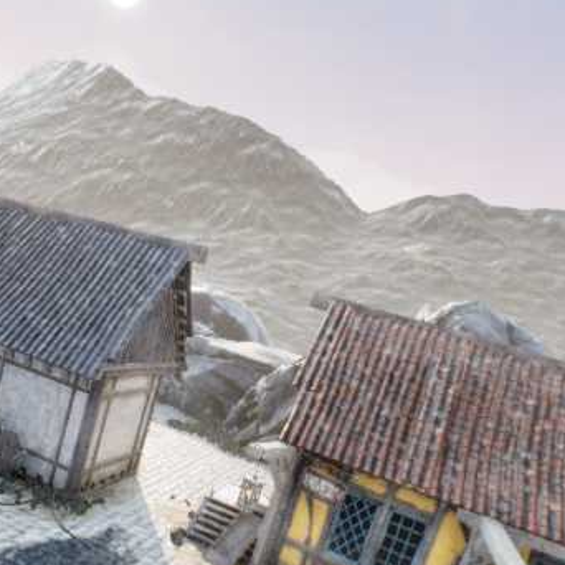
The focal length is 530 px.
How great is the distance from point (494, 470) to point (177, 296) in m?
7.83

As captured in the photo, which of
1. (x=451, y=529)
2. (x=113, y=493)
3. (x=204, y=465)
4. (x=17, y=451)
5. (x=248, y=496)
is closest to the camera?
(x=248, y=496)

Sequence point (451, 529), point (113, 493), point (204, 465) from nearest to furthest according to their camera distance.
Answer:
point (451, 529) < point (113, 493) < point (204, 465)

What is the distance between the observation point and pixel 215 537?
1052 centimetres

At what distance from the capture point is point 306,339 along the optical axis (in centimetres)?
5530

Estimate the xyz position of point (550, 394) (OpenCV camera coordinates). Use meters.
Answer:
(5.03, 2.23, 10.76)

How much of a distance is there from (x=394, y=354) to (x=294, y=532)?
4.12 meters

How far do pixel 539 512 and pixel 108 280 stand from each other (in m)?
9.32

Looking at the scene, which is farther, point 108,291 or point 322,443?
point 108,291

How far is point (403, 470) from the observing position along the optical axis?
30.0 ft

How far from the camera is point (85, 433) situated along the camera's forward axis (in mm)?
10477

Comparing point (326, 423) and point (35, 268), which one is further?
point (35, 268)

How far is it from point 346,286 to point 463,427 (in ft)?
230

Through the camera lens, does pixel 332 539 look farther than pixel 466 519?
Yes

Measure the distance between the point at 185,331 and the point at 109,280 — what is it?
2.85 m

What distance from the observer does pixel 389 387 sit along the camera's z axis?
34.9 ft

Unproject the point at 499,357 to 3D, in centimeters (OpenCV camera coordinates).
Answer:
(425, 161, 1124)

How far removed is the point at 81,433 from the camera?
10473 millimetres

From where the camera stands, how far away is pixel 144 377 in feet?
40.8

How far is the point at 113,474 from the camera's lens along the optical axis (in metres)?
11.9

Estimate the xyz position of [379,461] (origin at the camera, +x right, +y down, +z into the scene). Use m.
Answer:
(1.70, 3.23, 9.37)

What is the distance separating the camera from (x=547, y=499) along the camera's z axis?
905cm

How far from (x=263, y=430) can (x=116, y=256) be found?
31.6 feet
